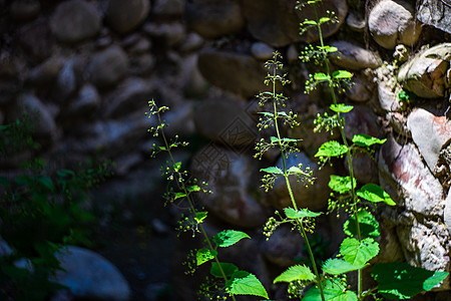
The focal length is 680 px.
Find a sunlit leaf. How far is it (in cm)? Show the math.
Location: (229, 238)
Opposite edges: (213, 241), (248, 235)
Span in the image = √((248 − 213)² + (241 − 235)²) = 36 px
Real span ≈ 5.9 cm
Distance = focal length × real span ÷ span in the image = 680 × 5.9 ÷ 36 = 111.4 cm
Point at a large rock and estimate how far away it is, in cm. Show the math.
Location: (230, 186)
Opposite edges: (205, 146), (254, 226)
Span in the image = √((254 − 205)² + (226 − 146)²) = 94 px
Real span ≈ 23.1 cm
Distance = focal length × real span ÷ span in the image = 680 × 23.1 ÷ 94 = 167.1 cm
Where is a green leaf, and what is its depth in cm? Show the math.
Location: (296, 274)
Opposite edges: (274, 280), (313, 273)
Span in the image = √((313 − 274)² + (280 − 273)²) = 40 px
Real span ≈ 6.8 cm
Distance = focal length × real span ÷ span in the image = 680 × 6.8 ÷ 40 = 115.6 cm
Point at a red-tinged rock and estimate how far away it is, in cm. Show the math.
Location: (409, 179)
Opposite edges: (383, 144), (438, 215)
Span in the image = √((438 − 383)² + (215 − 144)²) = 90 px
Real span ≈ 17.5 cm
Distance = focal length × real span ÷ span in the image = 680 × 17.5 ÷ 90 = 132.2 cm
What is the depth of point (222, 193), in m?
1.71
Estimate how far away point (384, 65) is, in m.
1.39
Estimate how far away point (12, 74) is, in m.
2.31
